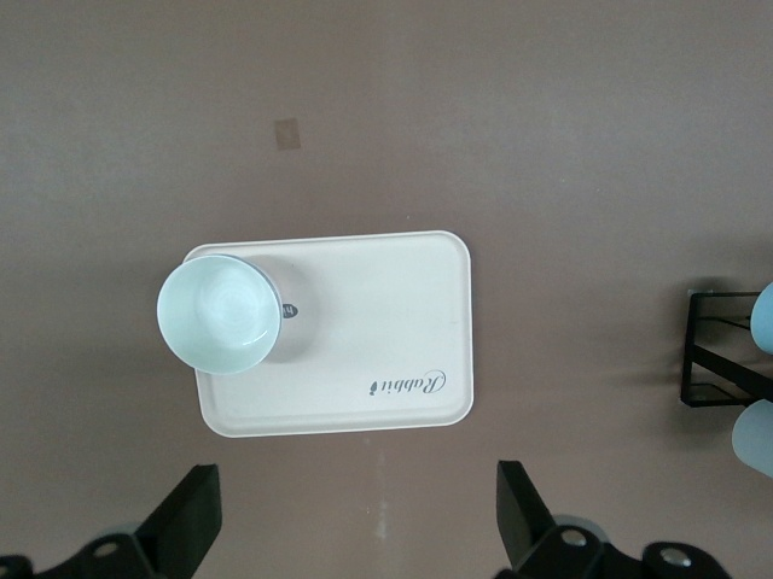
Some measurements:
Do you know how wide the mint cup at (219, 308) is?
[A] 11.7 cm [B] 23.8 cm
A
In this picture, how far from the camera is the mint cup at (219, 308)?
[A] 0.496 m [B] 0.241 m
A
